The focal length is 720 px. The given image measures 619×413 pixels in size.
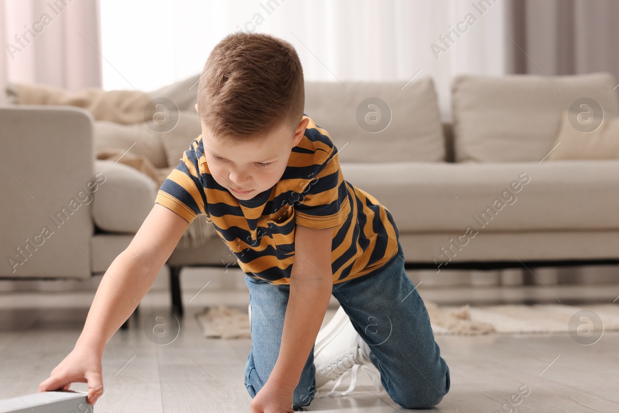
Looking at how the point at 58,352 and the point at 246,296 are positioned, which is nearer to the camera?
the point at 58,352

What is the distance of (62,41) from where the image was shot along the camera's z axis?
3.52 m

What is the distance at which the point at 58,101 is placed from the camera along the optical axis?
2827 millimetres

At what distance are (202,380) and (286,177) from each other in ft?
1.77

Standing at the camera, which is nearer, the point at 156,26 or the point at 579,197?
the point at 579,197

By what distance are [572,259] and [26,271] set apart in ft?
5.71

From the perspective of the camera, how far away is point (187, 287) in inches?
141

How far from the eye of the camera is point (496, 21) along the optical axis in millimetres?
3951

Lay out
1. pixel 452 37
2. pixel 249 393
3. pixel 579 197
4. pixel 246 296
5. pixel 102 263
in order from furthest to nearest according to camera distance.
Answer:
pixel 452 37
pixel 246 296
pixel 579 197
pixel 102 263
pixel 249 393

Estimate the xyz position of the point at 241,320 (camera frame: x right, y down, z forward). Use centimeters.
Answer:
(-20, 34, 212)

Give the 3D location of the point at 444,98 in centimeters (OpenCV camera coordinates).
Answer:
(72, -58, 391)

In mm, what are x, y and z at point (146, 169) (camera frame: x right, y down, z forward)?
(-538, -124, 2341)

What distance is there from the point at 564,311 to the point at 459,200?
49 cm

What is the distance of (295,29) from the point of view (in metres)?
3.74

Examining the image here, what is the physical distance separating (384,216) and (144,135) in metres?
1.66

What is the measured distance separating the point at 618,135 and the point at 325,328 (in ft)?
6.86

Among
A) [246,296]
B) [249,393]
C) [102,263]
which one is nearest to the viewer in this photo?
[249,393]

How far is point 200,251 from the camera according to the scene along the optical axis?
2249mm

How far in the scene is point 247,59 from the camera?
0.85 metres

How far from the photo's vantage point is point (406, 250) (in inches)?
92.6

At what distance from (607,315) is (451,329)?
1.86ft

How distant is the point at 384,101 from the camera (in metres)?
3.17

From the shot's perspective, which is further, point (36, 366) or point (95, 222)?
point (95, 222)
